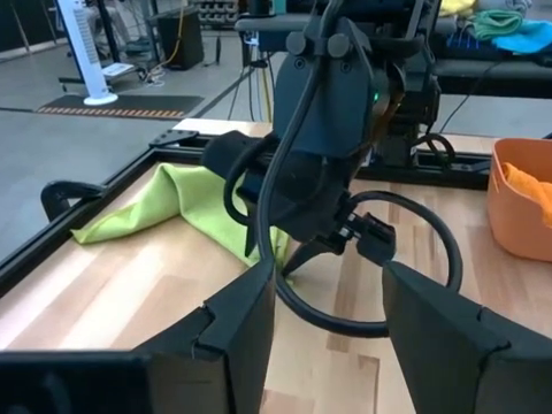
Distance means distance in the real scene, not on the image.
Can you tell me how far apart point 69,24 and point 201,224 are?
3400mm

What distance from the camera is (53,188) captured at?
0.475 metres

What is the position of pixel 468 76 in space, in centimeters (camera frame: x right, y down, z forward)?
(38.9, -26.3, 72.9)

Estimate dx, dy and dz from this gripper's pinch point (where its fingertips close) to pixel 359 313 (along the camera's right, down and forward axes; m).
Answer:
(0.058, 0.074, 0.216)

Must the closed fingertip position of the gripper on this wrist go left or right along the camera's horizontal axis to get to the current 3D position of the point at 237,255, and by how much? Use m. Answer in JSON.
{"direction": "left", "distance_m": 0.056}

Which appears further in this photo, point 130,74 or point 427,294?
point 130,74

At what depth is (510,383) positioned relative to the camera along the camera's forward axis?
50mm

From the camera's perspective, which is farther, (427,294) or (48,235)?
(48,235)

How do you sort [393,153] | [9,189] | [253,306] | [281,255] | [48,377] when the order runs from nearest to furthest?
1. [48,377]
2. [253,306]
3. [281,255]
4. [393,153]
5. [9,189]

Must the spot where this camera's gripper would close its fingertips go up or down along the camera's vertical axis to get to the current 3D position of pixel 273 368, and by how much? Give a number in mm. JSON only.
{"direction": "down", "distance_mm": 105}

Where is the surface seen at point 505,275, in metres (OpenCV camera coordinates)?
(0.225, 0.067, 0.351)

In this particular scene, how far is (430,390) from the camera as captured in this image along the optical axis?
7.4 centimetres

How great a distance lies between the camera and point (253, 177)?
29.1 cm

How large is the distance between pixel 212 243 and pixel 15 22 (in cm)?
530.4

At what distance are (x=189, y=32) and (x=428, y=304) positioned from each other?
4.231 meters

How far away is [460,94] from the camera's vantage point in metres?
0.756

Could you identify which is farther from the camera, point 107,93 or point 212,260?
point 107,93

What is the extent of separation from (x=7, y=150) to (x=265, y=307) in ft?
10.283

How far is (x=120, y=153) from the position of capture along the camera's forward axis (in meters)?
2.463

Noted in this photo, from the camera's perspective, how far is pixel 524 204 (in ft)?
1.104

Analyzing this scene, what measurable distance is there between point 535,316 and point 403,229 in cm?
15.3

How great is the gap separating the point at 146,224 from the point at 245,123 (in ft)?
1.057

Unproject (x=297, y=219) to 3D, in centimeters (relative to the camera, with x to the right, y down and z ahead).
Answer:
(1.5, 0.8, 25.5)

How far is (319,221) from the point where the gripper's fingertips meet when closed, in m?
0.144

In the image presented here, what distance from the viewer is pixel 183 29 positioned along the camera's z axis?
3.698m

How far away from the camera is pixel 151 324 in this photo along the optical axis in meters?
0.329

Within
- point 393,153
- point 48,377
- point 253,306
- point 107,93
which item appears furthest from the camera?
point 107,93
